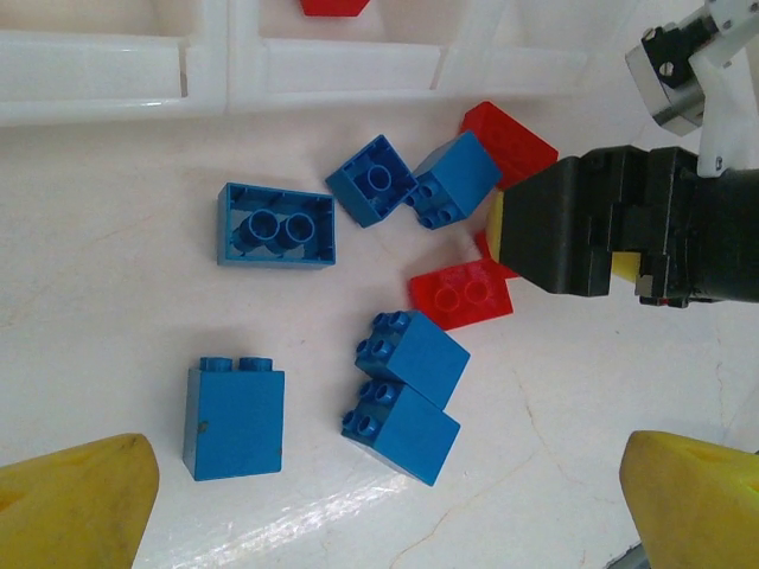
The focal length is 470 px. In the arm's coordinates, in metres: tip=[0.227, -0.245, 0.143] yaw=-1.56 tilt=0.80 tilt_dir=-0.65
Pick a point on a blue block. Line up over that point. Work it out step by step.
Blue block: at (235, 406)
Where the gripper would land: (251, 413)
Gap right in the image: about -0.006 m
Gap up in the image: about 0.003 m
Image right, in the arm's axes = (cos(yaw), sin(yaw)) = (cos(-1.56), sin(-1.56)) = (0.011, -1.000)
Image up, in the arm's axes = (-sin(yaw), cos(yaw)) = (1.000, 0.011)
Move = gap right * image right + gap up * image up = -0.006 * (0.011, -1.000) + 0.003 * (1.000, 0.011) = (0.003, 0.006) m
Goal = tip + move = (0.227, -0.245) + (0.003, 0.006) = (0.230, -0.239) m
Length of the move = sqrt(0.003^2 + 0.006^2) = 0.007 m
Lined up before the move (within 0.02 m)? 0.007 < 0.02, so yes
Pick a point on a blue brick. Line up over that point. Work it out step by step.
Blue brick: at (407, 350)
Where the gripper would land: (251, 413)
Gap right in the image: about 0.070 m
Gap up in the image: about 0.023 m
Image right, in the arm's axes = (cos(yaw), sin(yaw)) = (cos(-1.56), sin(-1.56)) = (0.011, -1.000)
Image up, in the arm's axes = (-sin(yaw), cos(yaw)) = (1.000, 0.011)
Move = gap right * image right + gap up * image up = 0.070 * (0.011, -1.000) + 0.023 * (1.000, 0.011) = (0.024, -0.070) m
Goal = tip + move = (0.227, -0.245) + (0.024, -0.070) = (0.251, -0.315) m
Length of the move = sqrt(0.024^2 + (-0.070)^2) = 0.074 m
Lined up before the move (within 0.02 m)? 0.074 >= 0.02, so no
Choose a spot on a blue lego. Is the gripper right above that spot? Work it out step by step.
Blue lego: at (372, 183)
Where the gripper would land: (251, 413)
Gap right in the image: about 0.062 m
Gap up in the image: about 0.106 m
Image right, in the arm's axes = (cos(yaw), sin(yaw)) = (cos(-1.56), sin(-1.56)) = (0.011, -1.000)
Image up, in the arm's axes = (-sin(yaw), cos(yaw)) = (1.000, 0.011)
Move = gap right * image right + gap up * image up = 0.062 * (0.011, -1.000) + 0.106 * (1.000, 0.011) = (0.107, -0.061) m
Goal = tip + move = (0.227, -0.245) + (0.107, -0.061) = (0.334, -0.306) m
Length of the move = sqrt(0.107^2 + (-0.061)^2) = 0.123 m
Lined up (within 0.02 m)? 0.123 >= 0.02, so no
